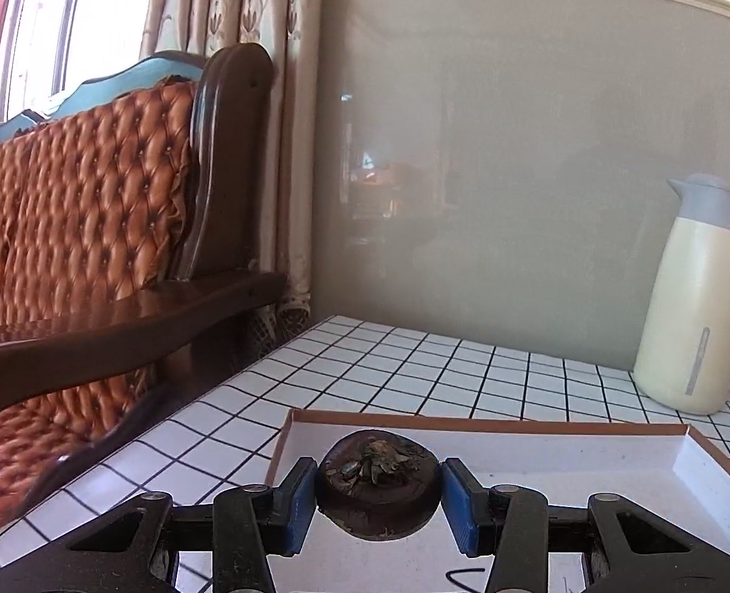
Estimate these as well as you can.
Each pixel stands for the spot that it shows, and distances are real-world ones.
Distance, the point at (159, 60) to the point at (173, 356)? About 495 millimeters.
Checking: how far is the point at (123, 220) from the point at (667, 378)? About 725 millimeters.
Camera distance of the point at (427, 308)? About 680 millimeters.
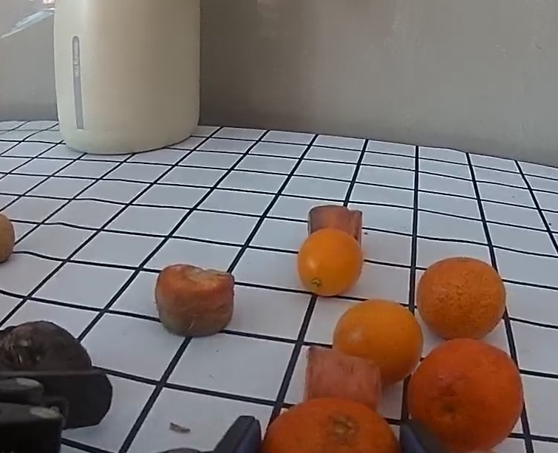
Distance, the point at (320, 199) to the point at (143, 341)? About 184 millimeters.
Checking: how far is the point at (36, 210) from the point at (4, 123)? About 297 millimeters.
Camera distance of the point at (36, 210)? About 364 millimeters.
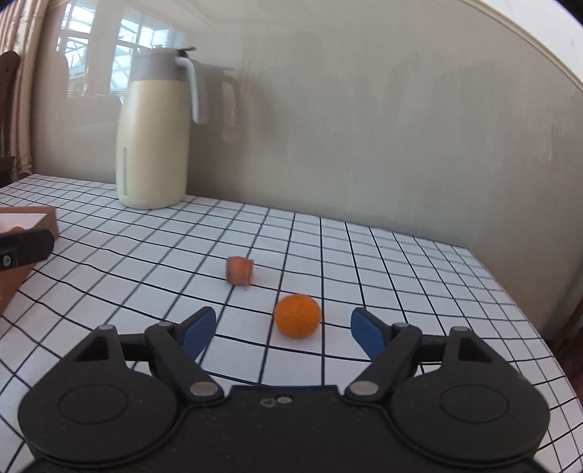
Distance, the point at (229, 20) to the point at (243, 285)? About 482 millimeters.
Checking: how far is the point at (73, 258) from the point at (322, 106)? About 454 millimeters.
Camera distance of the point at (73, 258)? About 258 millimeters.
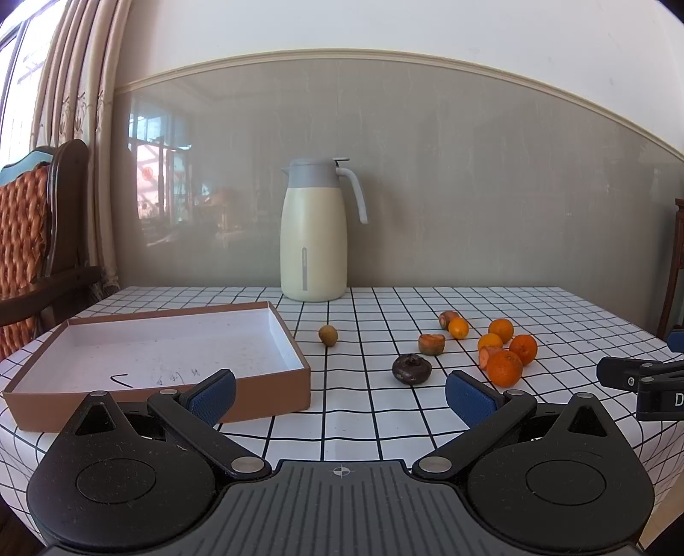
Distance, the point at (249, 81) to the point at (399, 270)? About 592 millimeters.
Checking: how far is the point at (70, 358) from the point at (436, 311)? About 621 millimeters.
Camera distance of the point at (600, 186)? About 682 millimeters.
